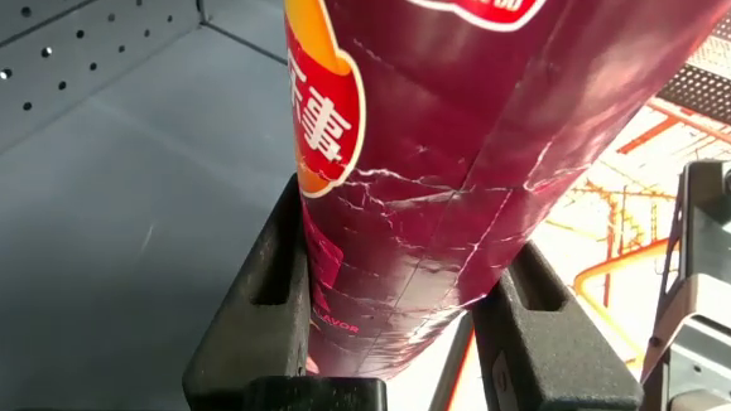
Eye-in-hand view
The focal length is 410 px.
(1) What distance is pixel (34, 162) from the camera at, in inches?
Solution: Close to 9.3 inches.
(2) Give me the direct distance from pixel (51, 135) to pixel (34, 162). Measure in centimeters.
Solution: They're about 2.2 centimeters apart.
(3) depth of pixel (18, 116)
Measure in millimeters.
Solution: 235 millimeters.
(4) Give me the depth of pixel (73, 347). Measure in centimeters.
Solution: It's 18.7 centimeters away.
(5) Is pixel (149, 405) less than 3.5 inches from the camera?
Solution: no
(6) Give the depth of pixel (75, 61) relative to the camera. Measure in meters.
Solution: I'd estimate 0.253 meters.
